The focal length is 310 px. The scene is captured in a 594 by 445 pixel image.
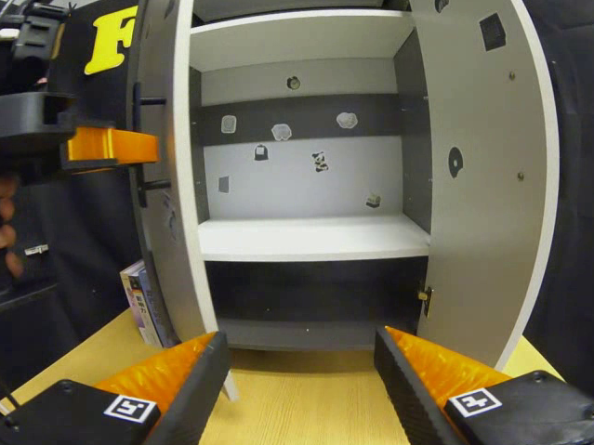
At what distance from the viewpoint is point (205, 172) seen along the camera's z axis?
27.80 inches

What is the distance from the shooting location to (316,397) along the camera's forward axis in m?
0.480

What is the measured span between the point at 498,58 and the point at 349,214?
1.784ft

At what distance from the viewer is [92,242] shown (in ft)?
2.674

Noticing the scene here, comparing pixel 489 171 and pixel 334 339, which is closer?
pixel 489 171

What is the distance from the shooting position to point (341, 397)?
1.554 ft

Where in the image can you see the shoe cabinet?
[304, 232]

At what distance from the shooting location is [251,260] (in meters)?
0.472

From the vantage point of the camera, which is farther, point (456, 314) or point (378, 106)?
point (378, 106)

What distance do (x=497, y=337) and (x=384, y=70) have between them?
0.650 metres

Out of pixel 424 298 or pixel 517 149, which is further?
pixel 424 298

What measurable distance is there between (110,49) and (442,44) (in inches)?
40.57

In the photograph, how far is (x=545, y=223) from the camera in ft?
0.536

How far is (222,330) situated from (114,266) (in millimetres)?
541

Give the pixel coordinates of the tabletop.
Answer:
[295, 437]

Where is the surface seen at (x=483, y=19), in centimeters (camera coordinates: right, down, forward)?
(17.4, -20.8, 17.0)

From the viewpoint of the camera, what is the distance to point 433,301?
16.23 inches

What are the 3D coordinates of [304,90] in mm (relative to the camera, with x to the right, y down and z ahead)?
(18, -346, 628)

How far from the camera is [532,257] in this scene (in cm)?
17.8
